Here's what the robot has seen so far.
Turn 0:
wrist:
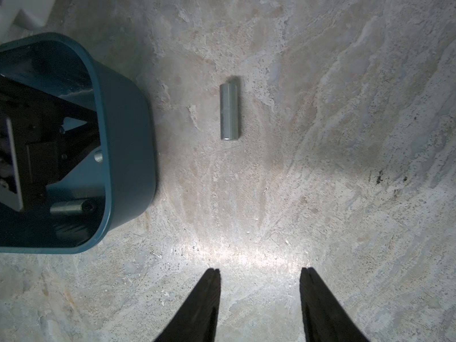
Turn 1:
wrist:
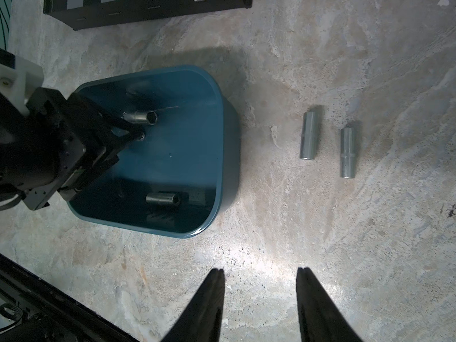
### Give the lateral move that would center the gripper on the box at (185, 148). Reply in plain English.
For the box at (185, 148): 9.8 centimetres left.

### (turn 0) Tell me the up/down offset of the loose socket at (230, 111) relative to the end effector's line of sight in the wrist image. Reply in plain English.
That's 5.4 centimetres up, gripper frame.

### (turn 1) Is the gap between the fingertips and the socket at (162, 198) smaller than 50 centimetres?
Yes

